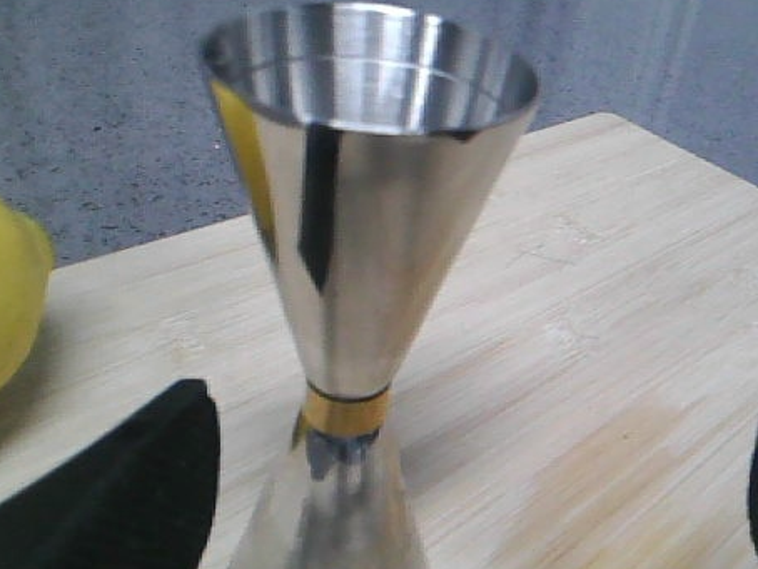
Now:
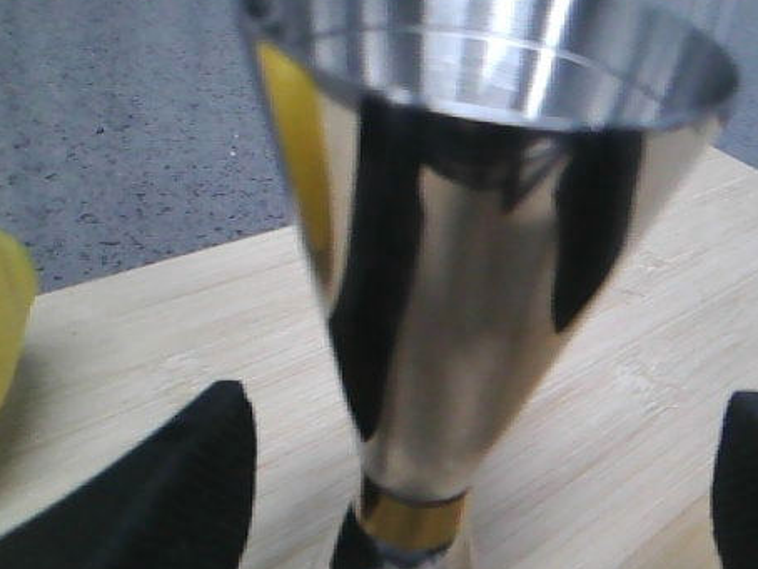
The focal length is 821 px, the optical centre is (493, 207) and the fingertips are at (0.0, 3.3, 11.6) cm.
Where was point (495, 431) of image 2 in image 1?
[399, 350]
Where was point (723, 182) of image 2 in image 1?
[657, 165]
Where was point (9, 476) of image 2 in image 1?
[34, 413]
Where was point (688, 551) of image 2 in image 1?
[590, 465]
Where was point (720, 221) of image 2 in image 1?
[651, 199]
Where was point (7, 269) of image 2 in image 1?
[31, 244]
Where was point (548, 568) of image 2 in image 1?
[477, 476]
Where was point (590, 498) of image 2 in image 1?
[514, 424]
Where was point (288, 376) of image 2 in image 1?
[264, 333]
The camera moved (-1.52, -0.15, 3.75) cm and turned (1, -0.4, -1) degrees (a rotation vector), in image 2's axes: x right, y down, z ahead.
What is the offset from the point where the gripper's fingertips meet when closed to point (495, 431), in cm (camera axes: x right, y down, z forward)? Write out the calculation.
In image 1: (399, 350)
Lens distortion: small
With the camera's turn undone = (399, 350) rotated by (-1, 0.4, 1) degrees = (402, 363)
Parallax in x = 402 - 495 = -93 px
Pixels from centre = 402 - 493 = -91 px
Depth = (focal length * move right - pixels from centre * move ahead) / parallax = (821 * (-1.52) - (-91) * 3.75) / (-93) = (-1247.92 - (-341.25)) / (-93) = -906.67 / (-93) = 9.7 cm
Right of the camera = (x - centre x) * depth / focal length = (495 - 493) * 9.7 / 821 = 0.0 cm
Down from the camera = (y - centre y) * depth / focal length = (431 - 207) * 9.7 / 821 = 2.6 cm
From the fingertips = (right, down, depth) - fingertips = (0.0, 2.6, 9.7) - (0.0, 3.3, 11.6) = (0.0, -0.7, -1.9) cm
Between the fingers? maybe
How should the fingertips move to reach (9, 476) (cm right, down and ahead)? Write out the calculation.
In image 1: (34, 413)
Lens distortion: small
With the camera's turn undone = (34, 413) rotated by (-1, 0.4, 1) degrees = (36, 419)
Parallax in y = 419 - 476 = -57 px
Pixels from centre = 419 - 207 = 212 px
Depth = (focal length * move down - pixels from centre * move ahead) / parallax = (821 * (-0.15) - 212 * 3.75) / (-57) = (-123.15 - 795) / (-57) = -918.15 / (-57) = 16.1 cm
Right of the camera = (x - centre x) * depth / focal length = (9 - 493) * 16.1 / 821 = -9.5 cm
Down from the camera = (y - centre y) * depth / focal length = (476 - 207) * 16.1 / 821 = 5.3 cm
From the fingertips = (right, down, depth) - fingertips = (-9.5, 5.3, 16.1) - (0.0, 3.3, 11.6) = (-9.5, 2.0, 4.5) cm
Between the fingers? no
